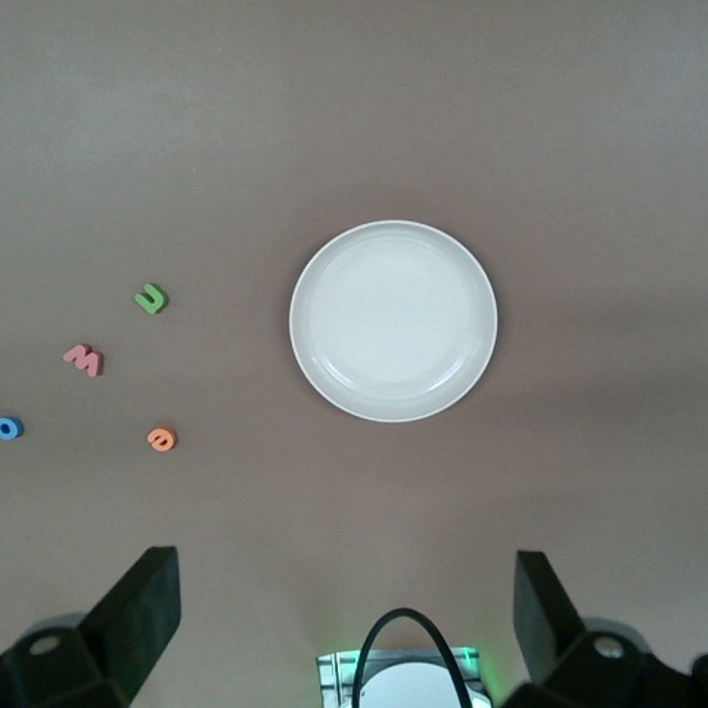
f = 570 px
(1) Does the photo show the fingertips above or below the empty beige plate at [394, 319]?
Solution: Below.
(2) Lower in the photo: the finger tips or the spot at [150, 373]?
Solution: The finger tips.
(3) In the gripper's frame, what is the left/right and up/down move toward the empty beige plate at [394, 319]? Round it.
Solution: 2 centimeters to the right, then 5 centimeters up.
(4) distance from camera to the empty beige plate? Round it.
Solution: 56 centimeters.
